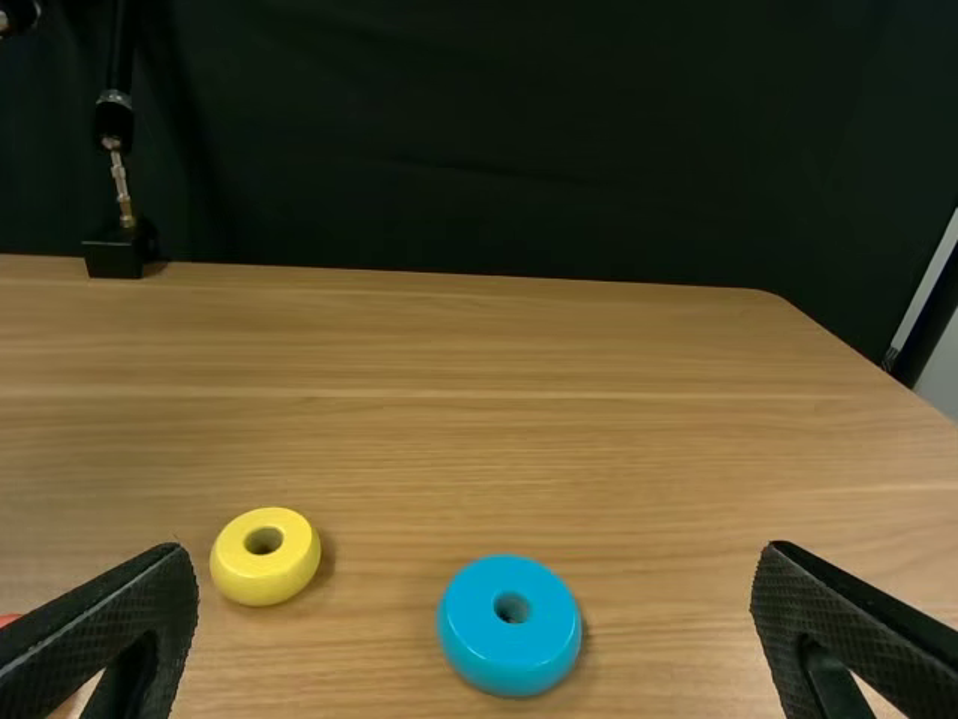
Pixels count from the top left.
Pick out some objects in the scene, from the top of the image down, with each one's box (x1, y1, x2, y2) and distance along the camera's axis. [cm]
black metal stand: [82, 0, 159, 279], 53.0 cm
black metal stand: [891, 246, 958, 388], 66.5 cm
yellow ring: [210, 508, 322, 607], 25.9 cm
blue ring: [437, 556, 582, 697], 24.2 cm

